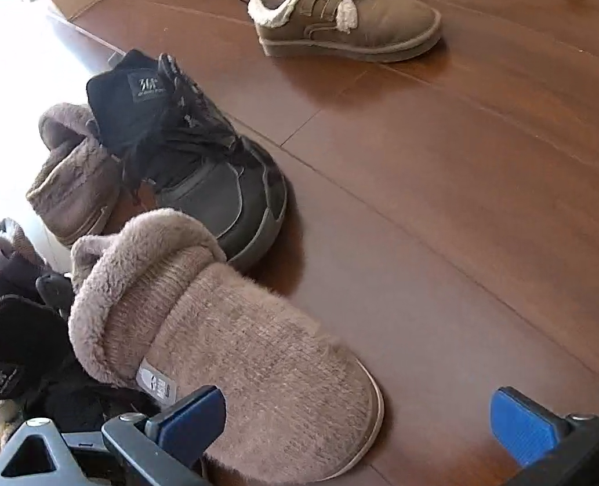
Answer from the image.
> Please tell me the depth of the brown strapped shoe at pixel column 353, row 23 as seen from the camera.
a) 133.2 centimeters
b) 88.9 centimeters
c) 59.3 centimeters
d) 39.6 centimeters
d) 39.6 centimeters
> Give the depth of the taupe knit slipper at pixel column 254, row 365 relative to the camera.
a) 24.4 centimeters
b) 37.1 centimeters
a) 24.4 centimeters
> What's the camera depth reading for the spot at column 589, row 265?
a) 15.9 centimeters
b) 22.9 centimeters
b) 22.9 centimeters
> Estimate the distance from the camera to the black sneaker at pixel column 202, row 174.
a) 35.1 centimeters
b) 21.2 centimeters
a) 35.1 centimeters
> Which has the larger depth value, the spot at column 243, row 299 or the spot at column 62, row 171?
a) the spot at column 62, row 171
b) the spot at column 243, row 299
a) the spot at column 62, row 171
